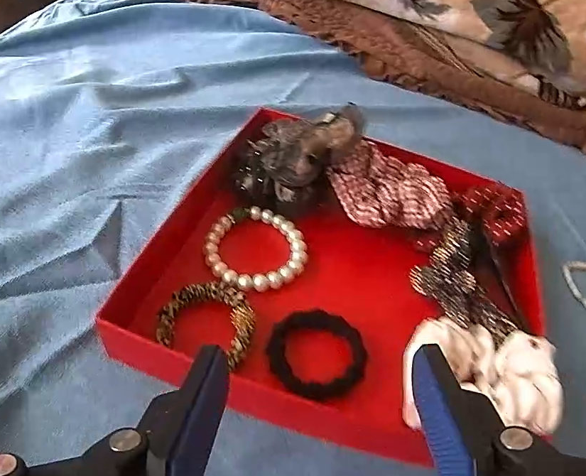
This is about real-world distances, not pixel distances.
Pixel column 144, row 325 from pixel column 195, row 208, distance?
=> 8.7 centimetres
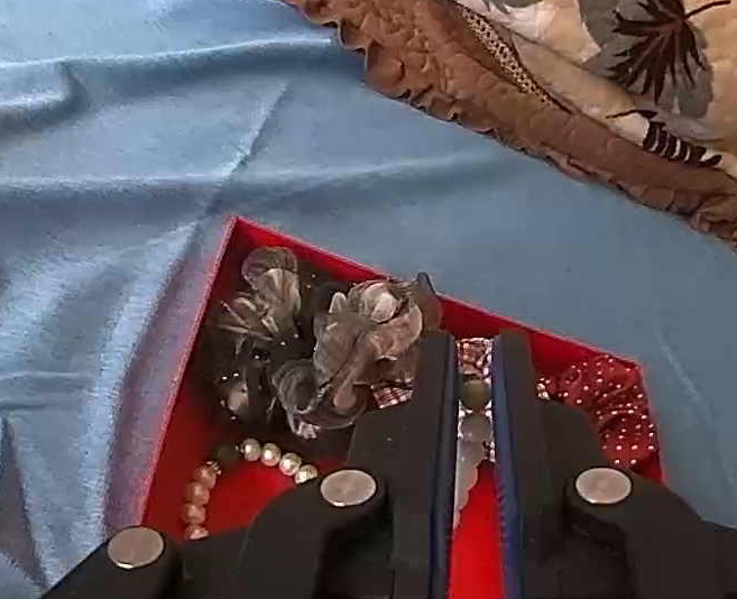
Pixel column 642, row 18 from pixel column 558, row 278, distance?
=> 20.1 centimetres
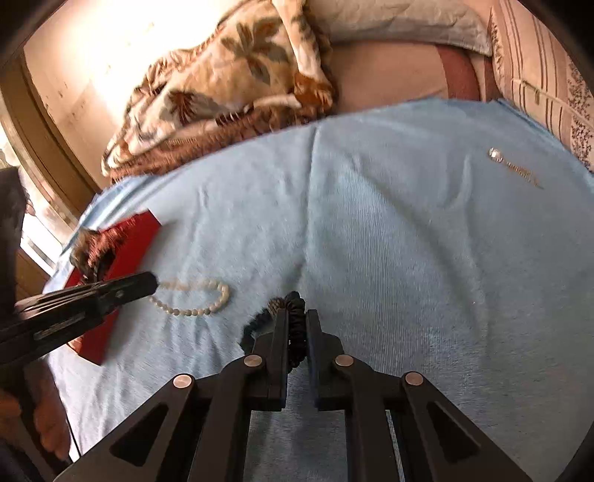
Pixel column 288, row 225 from pixel column 284, row 338, distance?
=> 13.8 centimetres
